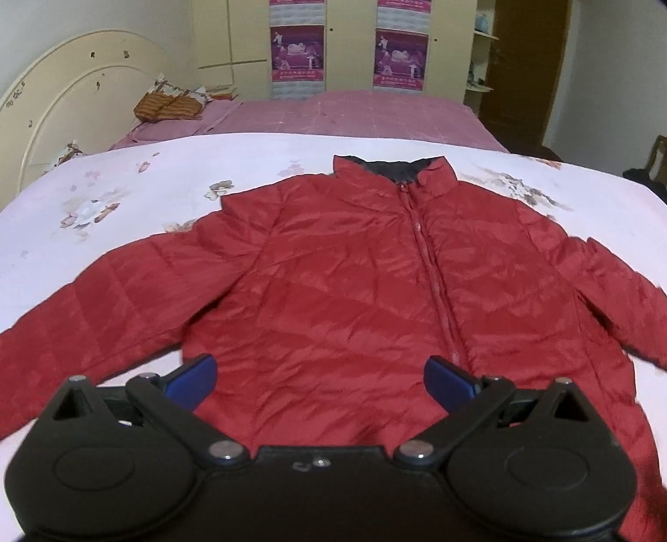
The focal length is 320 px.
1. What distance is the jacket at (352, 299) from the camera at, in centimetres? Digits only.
28.0
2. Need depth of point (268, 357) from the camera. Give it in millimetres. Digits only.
234
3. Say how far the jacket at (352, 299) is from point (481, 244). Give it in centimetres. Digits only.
16.7
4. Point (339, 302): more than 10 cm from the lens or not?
yes
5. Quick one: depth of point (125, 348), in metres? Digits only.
0.229
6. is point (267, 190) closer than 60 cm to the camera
yes
